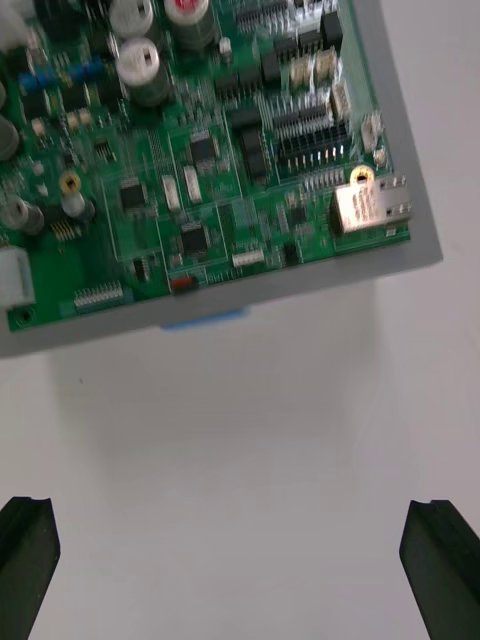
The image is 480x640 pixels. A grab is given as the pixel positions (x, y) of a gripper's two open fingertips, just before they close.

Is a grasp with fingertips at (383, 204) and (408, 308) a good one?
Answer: No

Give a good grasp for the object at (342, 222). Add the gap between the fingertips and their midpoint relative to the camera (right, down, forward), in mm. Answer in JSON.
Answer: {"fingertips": [[357, 156], [380, 258]], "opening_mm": 40, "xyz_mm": [51, -43, 148]}

